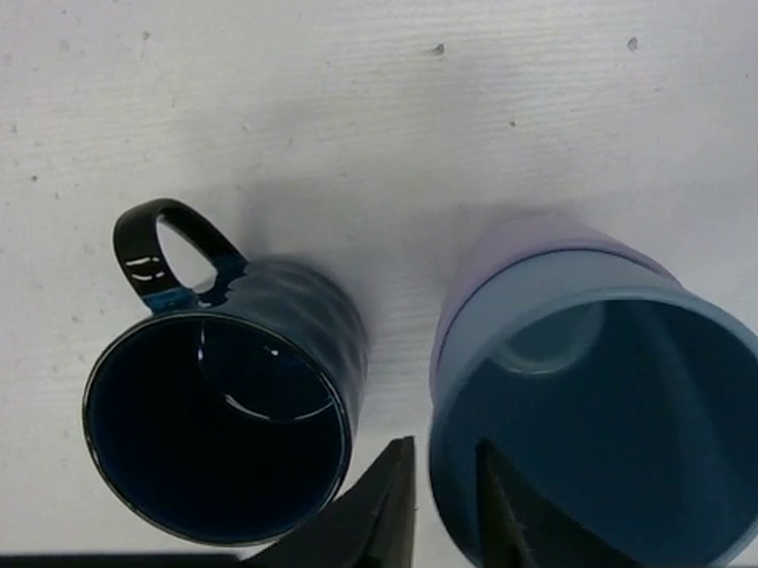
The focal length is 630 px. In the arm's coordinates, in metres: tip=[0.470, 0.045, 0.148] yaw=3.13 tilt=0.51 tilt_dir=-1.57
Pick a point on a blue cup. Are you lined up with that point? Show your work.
Blue cup: pixel (639, 406)
Spot straight below the gripper: (439, 403)
Offset right in the image ≈ 0.062 m
Offset up in the image ≈ -0.022 m
Image right, in the arm's axes = (cos(yaw), sin(yaw)) = (cos(3.13), sin(3.13)) = (-1.000, 0.012)
Image up, in the arm's axes = (-sin(yaw), cos(yaw)) = (-0.012, -1.000)
Move = offset right × image right + offset up × image up = 0.062 × (-1.000, 0.012) + (-0.022) × (-0.012, -1.000) = (-0.062, 0.023) m
New position = tip + move = (0.470, 0.045) + (-0.062, 0.023) = (0.408, 0.068) m
Distance to move = √((-0.062)² + 0.023²) = 0.066 m
Lined up (within 0.02 m)? 0.066 ≥ 0.02, so no
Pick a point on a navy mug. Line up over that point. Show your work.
Navy mug: pixel (222, 402)
Spot straight below the gripper: (439, 403)
Offset right in the image ≈ -0.099 m
Offset up in the image ≈ -0.060 m
Image right, in the arm's axes = (cos(yaw), sin(yaw)) = (cos(3.13), sin(3.13)) = (-1.000, 0.012)
Image up, in the arm's axes = (-sin(yaw), cos(yaw)) = (-0.012, -1.000)
Move = offset right × image right + offset up × image up = -0.099 × (-1.000, 0.012) + (-0.060) × (-0.012, -1.000) = (0.100, 0.059) m
New position = tip + move = (0.470, 0.045) + (0.100, 0.059) = (0.570, 0.104) m
Distance to move = √(0.100² + 0.059²) = 0.116 m
Already lined up (within 0.02 m)? 0.116 ≥ 0.02, so no
